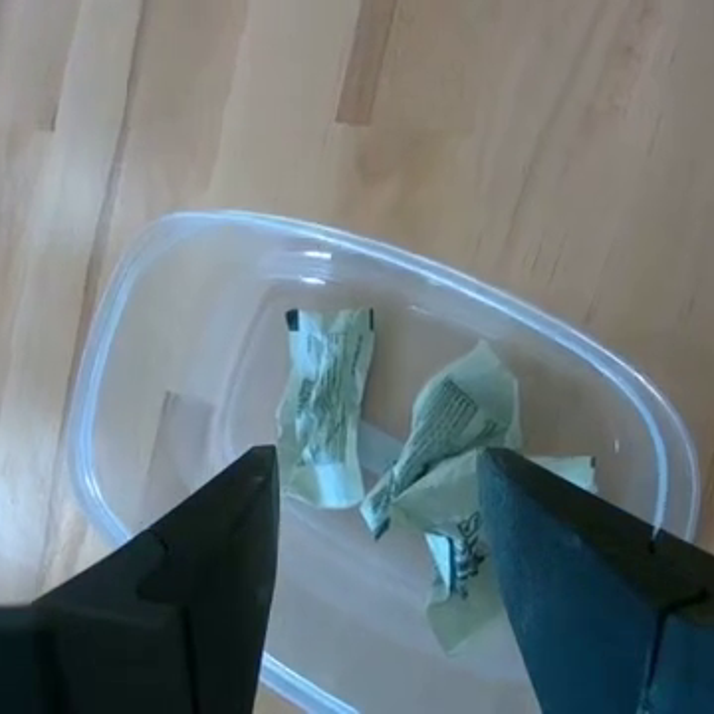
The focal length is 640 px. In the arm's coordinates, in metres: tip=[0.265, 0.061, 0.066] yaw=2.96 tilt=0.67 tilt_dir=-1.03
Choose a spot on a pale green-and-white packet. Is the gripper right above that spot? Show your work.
Pale green-and-white packet: at (328, 336)
Where the gripper would land: (453, 468)
Error right in the picture ≈ -0.039 m
Error up in the picture ≈ 0.036 m
Picture right, in the arm's axes = (cos(yaw), sin(yaw)) = (cos(2.96), sin(2.96)) = (-0.984, 0.181)
Picture up, in the arm's axes = (-sin(yaw), cos(yaw)) = (-0.181, -0.984)
Move = error right * picture right + error up * picture up = -0.039 * (-0.984, 0.181) + 0.036 * (-0.181, -0.984) = (0.032, -0.042) m
Target = tip + move = (0.265, 0.061) + (0.032, -0.042) = (0.297, 0.019) m
Length of the move = sqrt(0.032^2 + (-0.042)^2) = 0.053 m
Lined up (within 0.02 m)? 0.053 >= 0.02, so no
